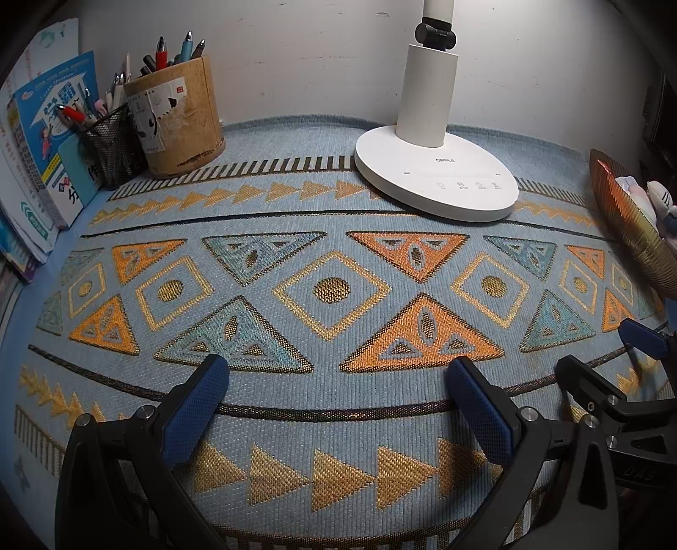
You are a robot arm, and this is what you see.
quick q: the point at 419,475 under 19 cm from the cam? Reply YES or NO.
YES
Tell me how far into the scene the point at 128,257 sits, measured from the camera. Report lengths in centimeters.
It's 15.7 cm away.
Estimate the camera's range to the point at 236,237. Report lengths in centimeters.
I'd estimate 16.5 cm.
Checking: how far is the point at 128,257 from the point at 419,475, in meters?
0.235 m or so.
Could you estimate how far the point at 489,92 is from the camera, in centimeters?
The point at 489,92 sits about 21.6 cm away.
